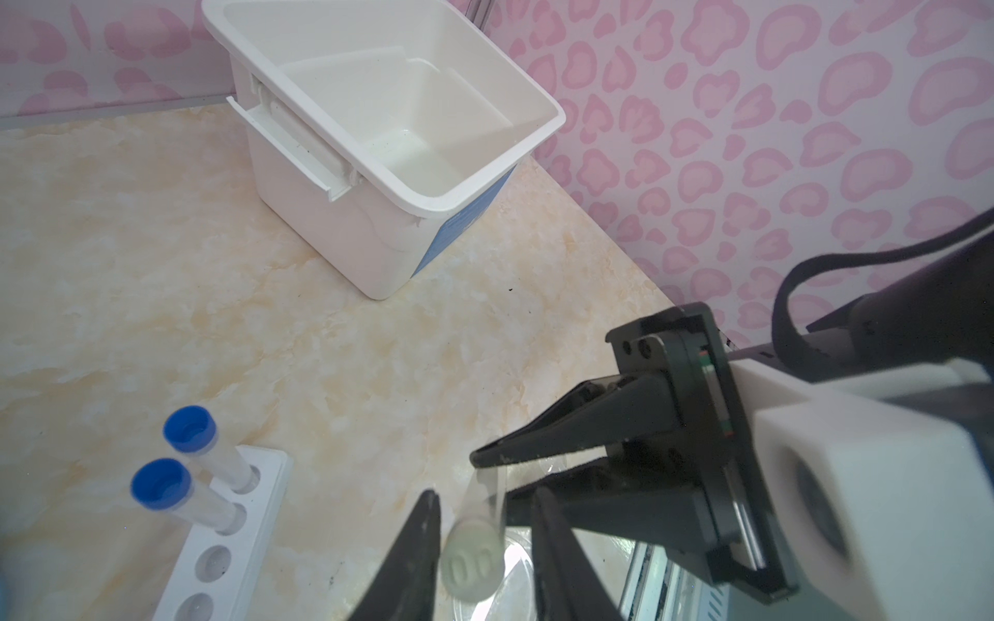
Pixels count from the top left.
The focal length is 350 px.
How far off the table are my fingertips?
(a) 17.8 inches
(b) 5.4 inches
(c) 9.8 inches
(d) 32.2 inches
c
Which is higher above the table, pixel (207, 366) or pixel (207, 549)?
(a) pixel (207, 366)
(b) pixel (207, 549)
b
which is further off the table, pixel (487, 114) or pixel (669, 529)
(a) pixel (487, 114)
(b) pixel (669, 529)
b
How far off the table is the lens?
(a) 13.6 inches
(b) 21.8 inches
a
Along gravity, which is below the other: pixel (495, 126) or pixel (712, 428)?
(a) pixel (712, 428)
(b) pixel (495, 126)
b
